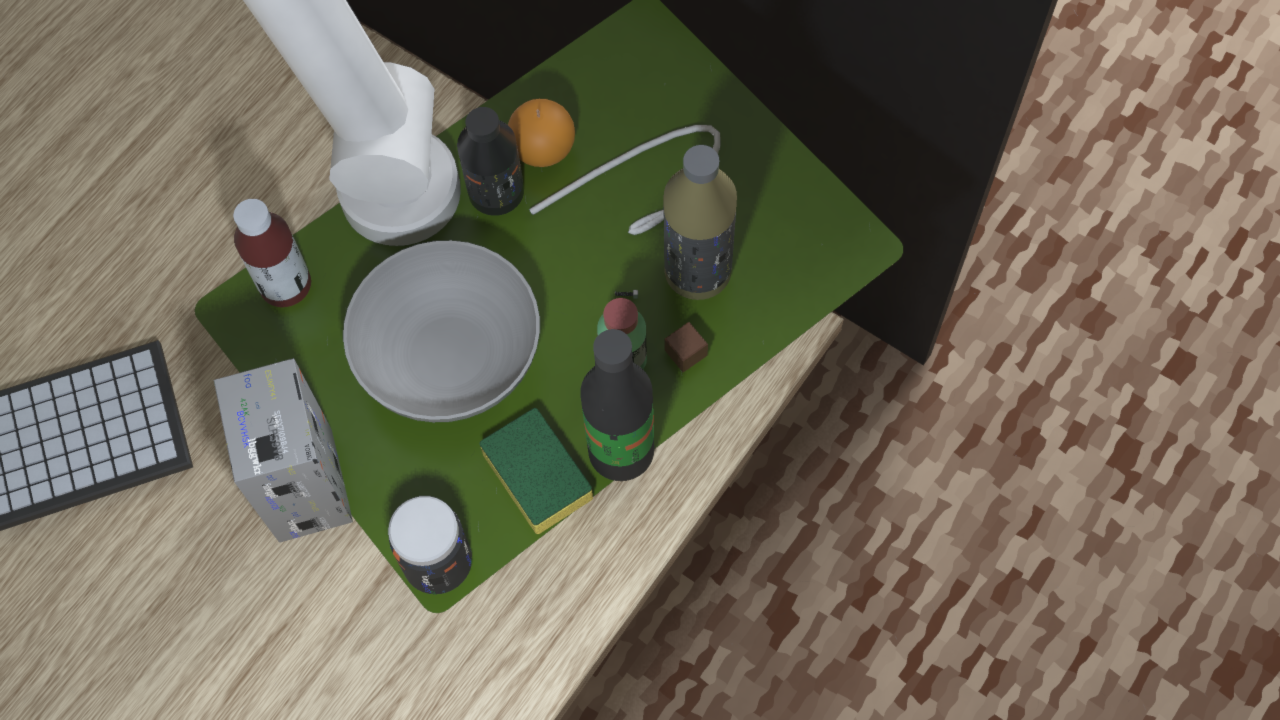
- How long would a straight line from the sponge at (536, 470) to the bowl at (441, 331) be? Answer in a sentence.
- The sponge at (536, 470) and the bowl at (441, 331) are 0.18 m apart.
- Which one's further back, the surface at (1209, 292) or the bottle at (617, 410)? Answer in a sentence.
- Of the surface at (1209, 292) and the bottle at (617, 410), the camera is farther from the surface at (1209, 292).
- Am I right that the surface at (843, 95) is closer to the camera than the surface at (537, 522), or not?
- no
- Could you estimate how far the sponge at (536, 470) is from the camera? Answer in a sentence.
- Relative to the camera, the sponge at (536, 470) sits at a depth of 1.45 m.
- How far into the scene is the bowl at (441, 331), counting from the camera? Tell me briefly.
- The depth of the bowl at (441, 331) is 1.54 m.
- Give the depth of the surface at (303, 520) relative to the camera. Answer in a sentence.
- From the viewpoint of this photo, the surface at (303, 520) is 1.43 m away.
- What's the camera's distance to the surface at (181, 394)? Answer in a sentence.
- The distance from the camera to the surface at (181, 394) is 1.52 m.
